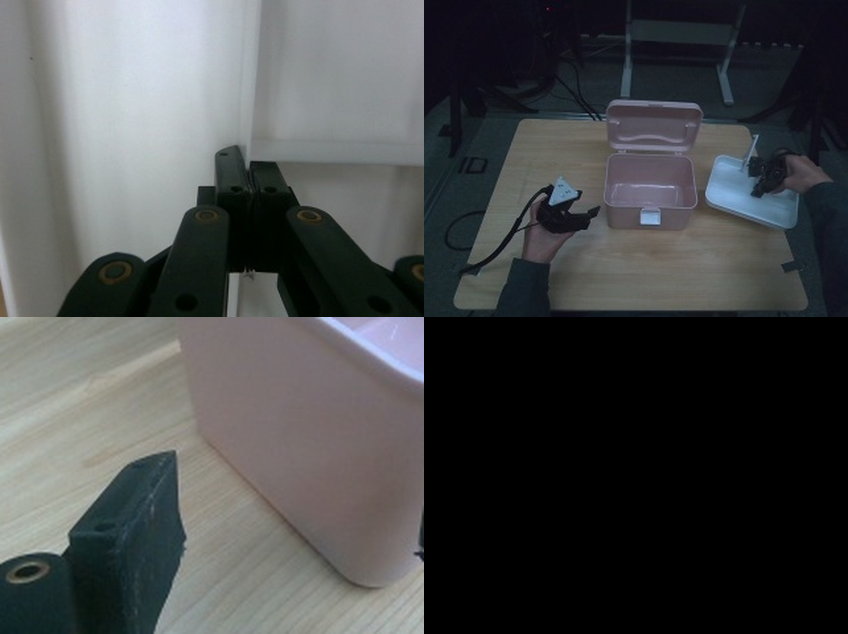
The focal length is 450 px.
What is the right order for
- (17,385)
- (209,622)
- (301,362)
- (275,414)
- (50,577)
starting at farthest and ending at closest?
(17,385)
(209,622)
(275,414)
(301,362)
(50,577)

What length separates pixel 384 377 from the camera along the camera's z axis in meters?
0.095

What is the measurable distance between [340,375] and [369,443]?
0.073 feet

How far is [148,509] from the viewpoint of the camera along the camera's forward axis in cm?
8.4

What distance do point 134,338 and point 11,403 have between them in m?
0.094

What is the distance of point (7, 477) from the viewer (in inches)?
10.22

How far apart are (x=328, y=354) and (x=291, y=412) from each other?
0.051 m

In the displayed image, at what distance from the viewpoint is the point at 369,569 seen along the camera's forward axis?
0.600 ft

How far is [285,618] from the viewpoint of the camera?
0.194m

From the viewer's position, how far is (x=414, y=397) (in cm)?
9.7

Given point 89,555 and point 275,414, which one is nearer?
point 89,555

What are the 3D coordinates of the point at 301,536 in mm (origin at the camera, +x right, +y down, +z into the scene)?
(45, 30, 217)

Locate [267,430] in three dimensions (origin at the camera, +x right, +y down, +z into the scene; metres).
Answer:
(0.023, -0.019, 0.183)

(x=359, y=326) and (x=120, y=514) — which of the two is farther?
(x=359, y=326)

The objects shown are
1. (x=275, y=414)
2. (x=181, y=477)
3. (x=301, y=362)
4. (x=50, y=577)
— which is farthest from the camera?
(x=181, y=477)

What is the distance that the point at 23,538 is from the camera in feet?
0.767

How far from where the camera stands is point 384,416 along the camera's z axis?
0.103m

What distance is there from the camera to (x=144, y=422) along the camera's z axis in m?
0.276

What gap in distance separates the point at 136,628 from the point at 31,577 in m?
0.019

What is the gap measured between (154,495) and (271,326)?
2.76 inches

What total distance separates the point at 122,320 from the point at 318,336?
267 mm

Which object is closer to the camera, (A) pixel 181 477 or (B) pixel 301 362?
(B) pixel 301 362

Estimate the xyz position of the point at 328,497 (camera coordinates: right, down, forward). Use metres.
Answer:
(0.046, 0.009, 0.171)
